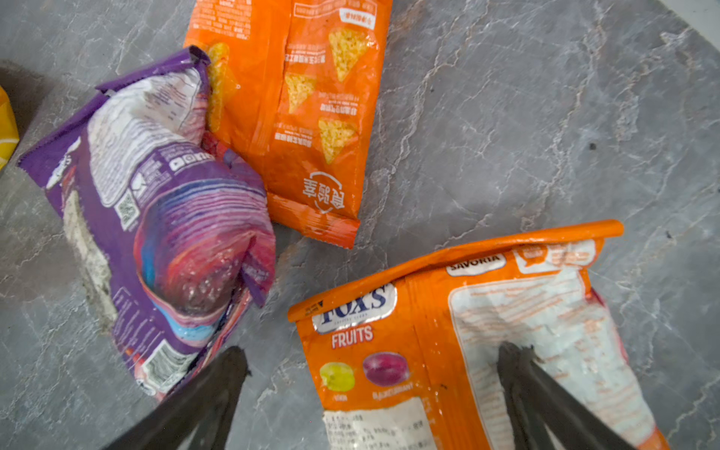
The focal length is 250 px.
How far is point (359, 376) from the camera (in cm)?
9.6
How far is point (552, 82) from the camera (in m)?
0.125
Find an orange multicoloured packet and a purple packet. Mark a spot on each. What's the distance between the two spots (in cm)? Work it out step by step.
Orange multicoloured packet: pixel (403, 335), depth ≈ 9.3 cm
Purple packet: pixel (163, 211), depth ≈ 9.3 cm
Offset in the image plane ≈ 9.8 cm
Depth offset = 9.3 - 9.3 = 0.0 cm
Total distance = √(offset in the image plane² + depth offset²) = √(9.8² + 0.0²) = 9.8 cm
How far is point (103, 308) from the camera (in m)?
0.116
